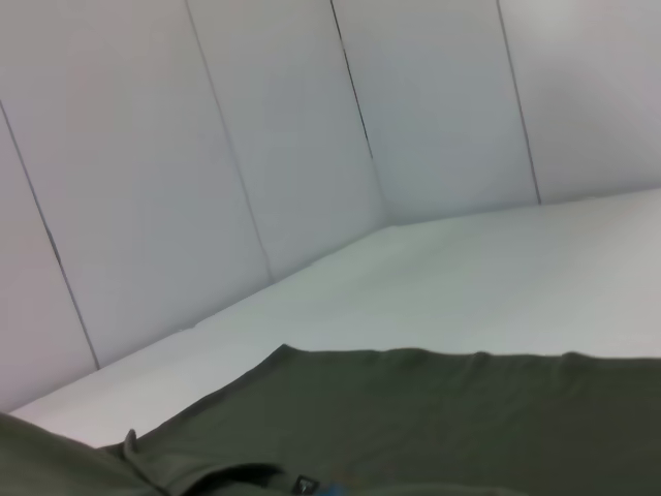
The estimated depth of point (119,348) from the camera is 1015 millimetres.
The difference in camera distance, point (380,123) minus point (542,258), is 539 millimetres.
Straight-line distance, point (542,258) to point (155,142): 663 millimetres.
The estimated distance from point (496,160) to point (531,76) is 173 millimetres.
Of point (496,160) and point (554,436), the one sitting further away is point (496,160).
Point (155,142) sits 1080 millimetres from the camera.
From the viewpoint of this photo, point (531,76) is 1138 millimetres away.
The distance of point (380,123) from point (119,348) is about 741 millimetres.
